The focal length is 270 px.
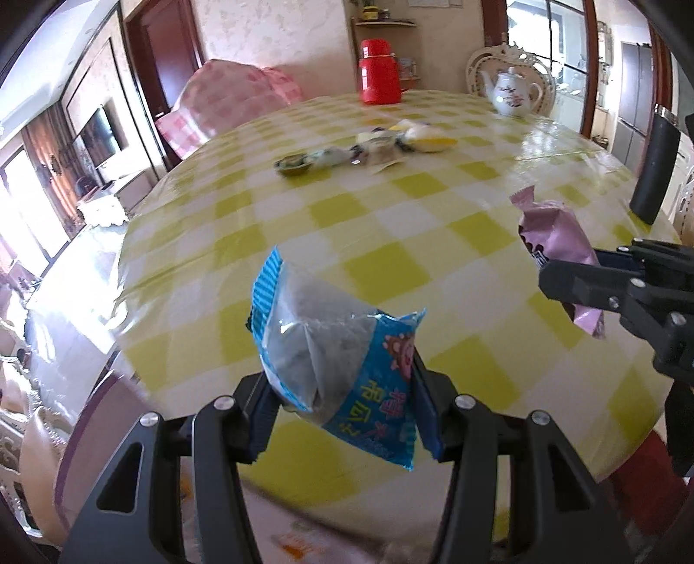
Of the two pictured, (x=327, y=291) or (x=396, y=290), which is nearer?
(x=327, y=291)

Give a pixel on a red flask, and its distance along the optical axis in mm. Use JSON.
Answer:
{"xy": [378, 71], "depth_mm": 626}

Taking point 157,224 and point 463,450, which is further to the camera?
point 157,224

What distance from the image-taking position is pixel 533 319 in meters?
0.168

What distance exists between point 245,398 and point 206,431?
0.020 m

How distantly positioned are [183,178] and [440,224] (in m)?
0.558

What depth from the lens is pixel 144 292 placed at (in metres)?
0.248

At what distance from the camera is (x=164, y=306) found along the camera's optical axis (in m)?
0.227

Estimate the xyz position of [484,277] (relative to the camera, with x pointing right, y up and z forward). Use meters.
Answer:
(0.115, 0.007, 0.201)

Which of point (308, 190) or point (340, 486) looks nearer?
point (340, 486)

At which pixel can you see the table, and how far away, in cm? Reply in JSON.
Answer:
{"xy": [368, 225], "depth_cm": 26.5}

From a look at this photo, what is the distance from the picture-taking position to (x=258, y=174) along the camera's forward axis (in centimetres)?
40.4

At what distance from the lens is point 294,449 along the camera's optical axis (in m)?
0.135

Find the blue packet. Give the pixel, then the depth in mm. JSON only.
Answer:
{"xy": [334, 346], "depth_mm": 87}

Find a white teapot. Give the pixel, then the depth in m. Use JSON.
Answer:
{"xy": [514, 93], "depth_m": 0.509}

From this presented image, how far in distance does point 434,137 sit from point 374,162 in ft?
0.388

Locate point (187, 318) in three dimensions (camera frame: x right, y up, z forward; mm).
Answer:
(-145, -30, 213)

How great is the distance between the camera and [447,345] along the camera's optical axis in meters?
0.168

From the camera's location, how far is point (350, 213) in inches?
11.17

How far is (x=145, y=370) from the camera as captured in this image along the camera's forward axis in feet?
0.588

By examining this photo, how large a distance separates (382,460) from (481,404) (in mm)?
83
